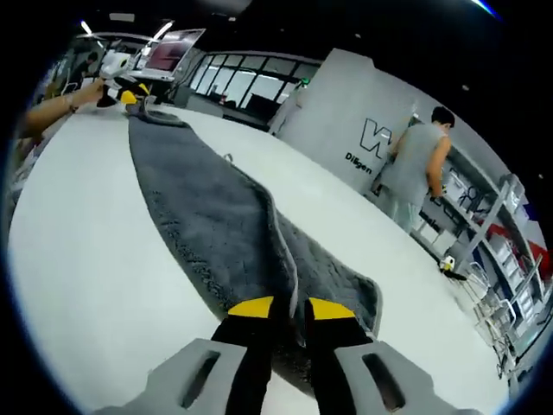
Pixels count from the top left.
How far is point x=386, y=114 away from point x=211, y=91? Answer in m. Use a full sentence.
The direct distance between point x=386, y=114 and point x=211, y=91 works out to 2.821 meters.

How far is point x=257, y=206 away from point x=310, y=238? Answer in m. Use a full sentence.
The direct distance between point x=257, y=206 and point x=310, y=238 works out to 0.083 meters.

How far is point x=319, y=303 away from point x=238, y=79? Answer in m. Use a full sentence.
The direct distance between point x=319, y=303 and point x=238, y=79 works out to 5.625 meters.

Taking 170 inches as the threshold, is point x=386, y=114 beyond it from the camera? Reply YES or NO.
NO.

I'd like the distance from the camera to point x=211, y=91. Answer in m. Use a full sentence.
From the viewpoint of this photo, point x=211, y=91 is 2.363 meters away.

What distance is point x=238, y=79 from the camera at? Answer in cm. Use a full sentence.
Point x=238, y=79 sits 393.9 centimeters from the camera.

